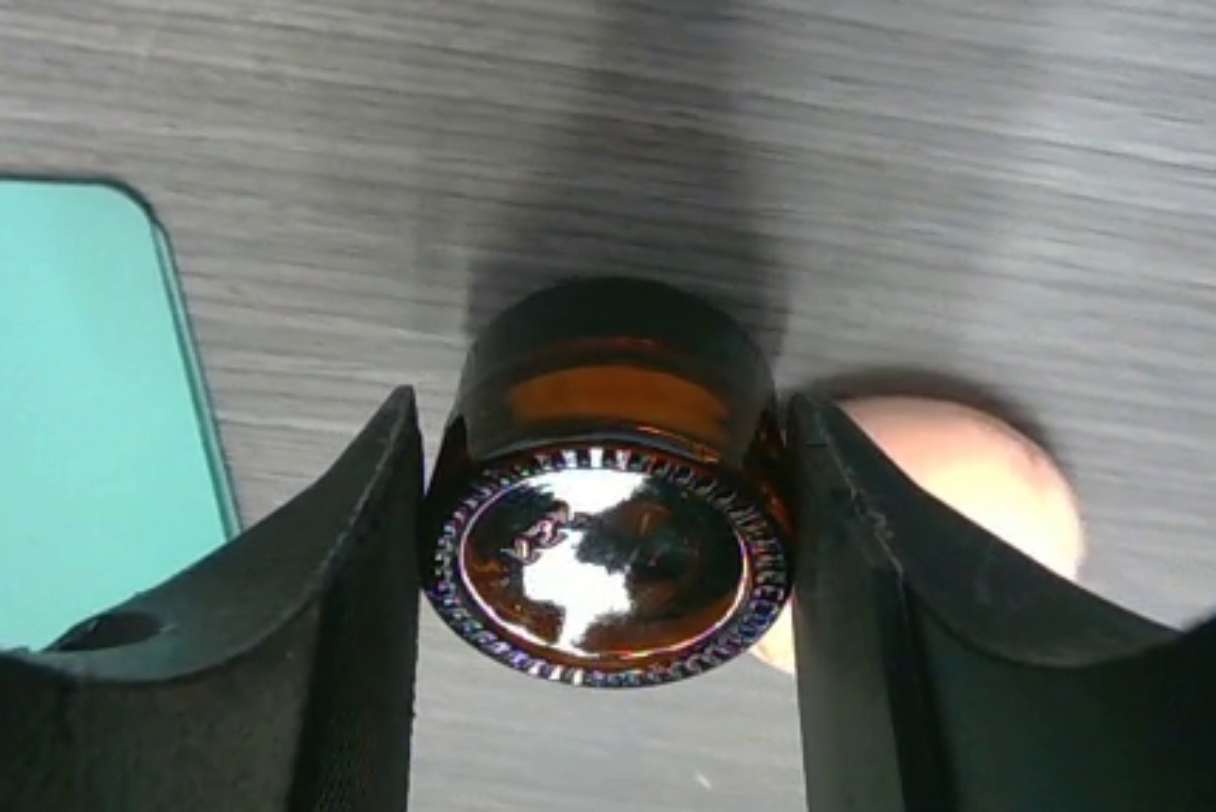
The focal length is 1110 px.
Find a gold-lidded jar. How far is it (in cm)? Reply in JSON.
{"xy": [606, 510], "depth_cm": 13.0}
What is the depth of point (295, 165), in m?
0.146
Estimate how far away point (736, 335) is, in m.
0.153
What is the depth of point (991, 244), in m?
0.147
